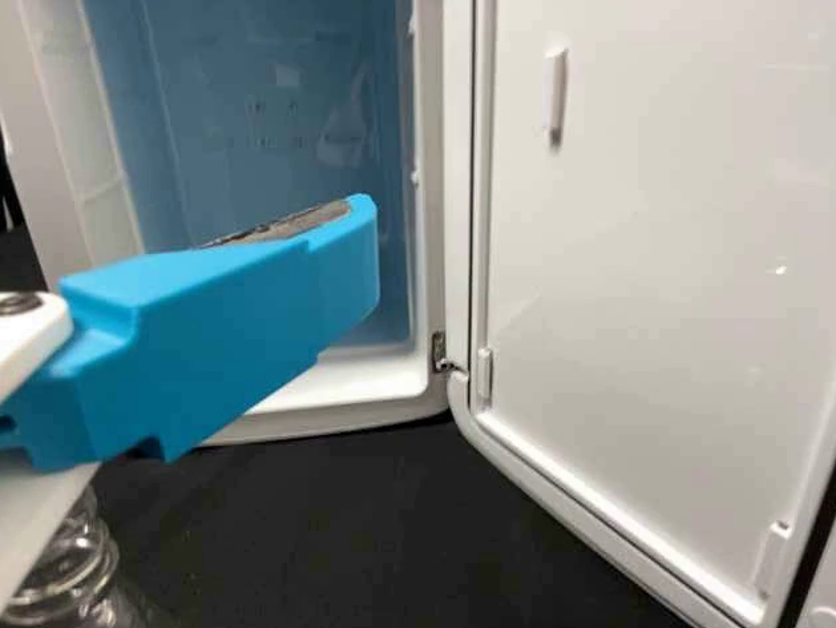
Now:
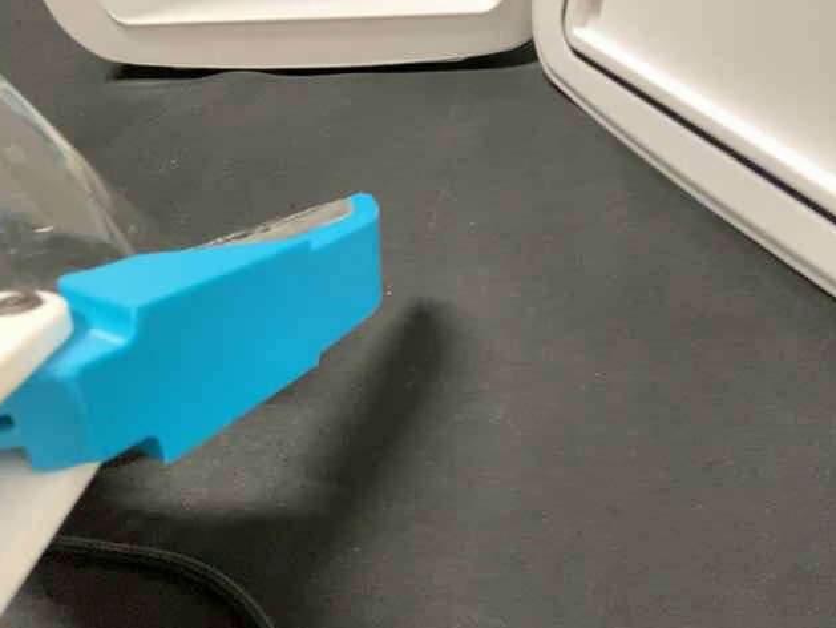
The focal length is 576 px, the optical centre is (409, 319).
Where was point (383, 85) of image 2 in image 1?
[348, 448]
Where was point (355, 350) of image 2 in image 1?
out of view
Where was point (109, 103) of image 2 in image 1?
[136, 479]
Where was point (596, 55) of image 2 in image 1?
[494, 433]
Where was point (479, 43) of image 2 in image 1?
[414, 413]
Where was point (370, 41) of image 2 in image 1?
[337, 417]
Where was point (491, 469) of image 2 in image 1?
out of view
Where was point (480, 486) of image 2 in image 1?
out of view
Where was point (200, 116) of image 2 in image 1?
[210, 486]
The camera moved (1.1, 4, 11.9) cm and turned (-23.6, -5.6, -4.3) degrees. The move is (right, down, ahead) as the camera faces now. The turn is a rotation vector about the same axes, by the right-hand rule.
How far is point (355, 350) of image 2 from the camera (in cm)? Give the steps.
Match in image 1: out of view, so can't triangulate
Depth by eye: about 20.2 cm
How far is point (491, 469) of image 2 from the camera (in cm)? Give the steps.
Match in image 1: out of view, so can't triangulate
Depth by eye: about 17.1 cm
